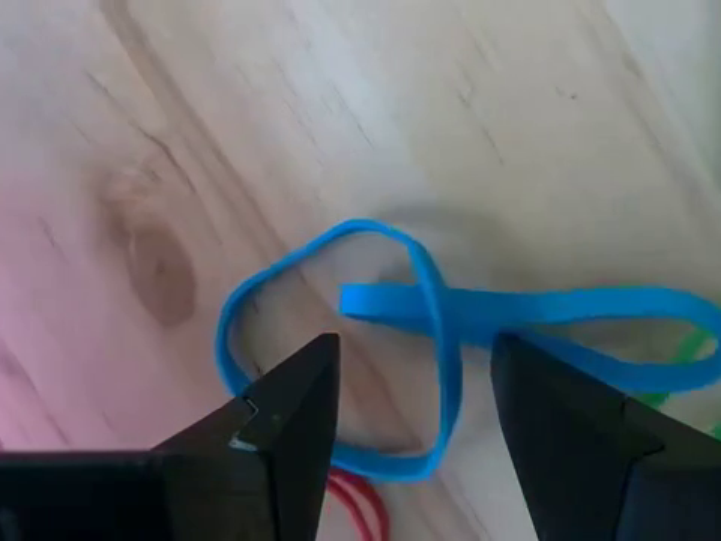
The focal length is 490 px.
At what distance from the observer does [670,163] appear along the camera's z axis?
0.321 ft

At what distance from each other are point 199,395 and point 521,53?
10.8cm

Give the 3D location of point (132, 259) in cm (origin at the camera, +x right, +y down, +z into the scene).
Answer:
(-5.5, -0.3, 11.9)

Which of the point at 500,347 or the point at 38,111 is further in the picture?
the point at 38,111

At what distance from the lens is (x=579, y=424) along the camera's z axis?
0.224 ft

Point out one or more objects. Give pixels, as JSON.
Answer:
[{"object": "twisted blue rubber band", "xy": [454, 325]}]

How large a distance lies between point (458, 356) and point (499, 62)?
0.063 meters

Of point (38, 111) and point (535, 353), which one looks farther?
point (38, 111)

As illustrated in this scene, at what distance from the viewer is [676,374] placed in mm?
97

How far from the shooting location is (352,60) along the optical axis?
0.348 feet

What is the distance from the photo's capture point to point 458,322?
0.338 feet

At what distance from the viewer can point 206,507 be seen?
4.0cm

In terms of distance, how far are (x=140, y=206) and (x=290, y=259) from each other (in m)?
0.039

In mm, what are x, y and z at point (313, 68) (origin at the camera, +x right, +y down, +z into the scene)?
(-10, -44, 107)

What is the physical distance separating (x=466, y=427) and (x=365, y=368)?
0.088ft

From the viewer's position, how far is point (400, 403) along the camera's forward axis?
0.113 metres

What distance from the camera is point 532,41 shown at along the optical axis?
10.0cm
